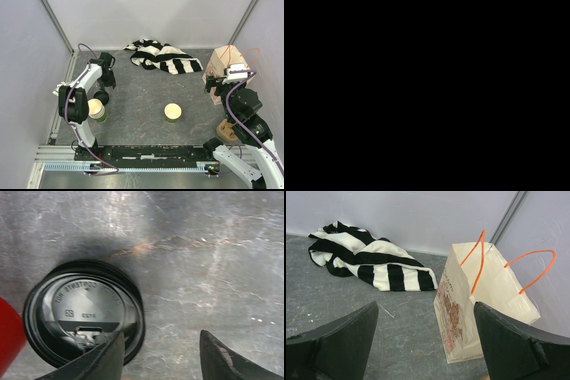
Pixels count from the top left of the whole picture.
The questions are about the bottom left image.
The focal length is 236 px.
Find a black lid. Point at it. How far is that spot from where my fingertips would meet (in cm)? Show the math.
Where the fingertips would meet: at (160, 335), depth ≈ 14.9 cm
Black lid: at (76, 305), depth ≈ 18.4 cm
Ahead = object depth - fingertip depth = 18.4 - 14.9 = 3.5 cm
Right of the fingertips ≈ -6.6 cm
Down from the fingertips ≈ -1.9 cm
Straight-line distance = √(ahead² + right² + down²) = √(3.5² + (-6.6)² + (-1.9)²) = 7.7 cm
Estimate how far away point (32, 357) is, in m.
0.268
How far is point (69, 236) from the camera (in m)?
0.188
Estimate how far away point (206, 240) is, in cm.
18.8
